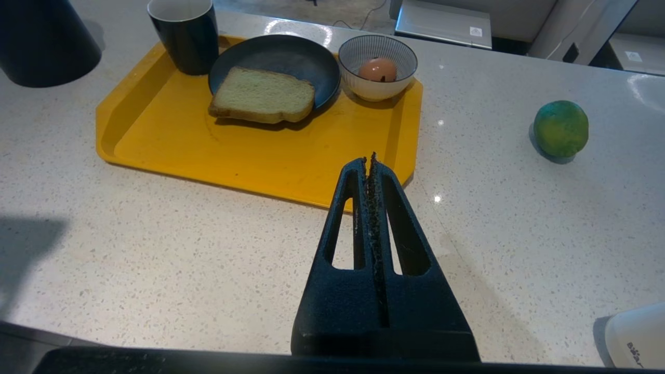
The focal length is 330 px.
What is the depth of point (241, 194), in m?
0.408
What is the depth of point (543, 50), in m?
1.741
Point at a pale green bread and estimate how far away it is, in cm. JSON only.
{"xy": [264, 96], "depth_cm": 46.4}
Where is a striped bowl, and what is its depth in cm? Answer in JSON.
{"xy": [366, 47], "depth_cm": 51.0}
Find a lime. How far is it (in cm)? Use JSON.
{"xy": [562, 121], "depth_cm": 42.7}
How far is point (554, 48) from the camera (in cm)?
162.7
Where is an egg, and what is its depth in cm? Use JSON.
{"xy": [377, 70], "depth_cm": 49.2}
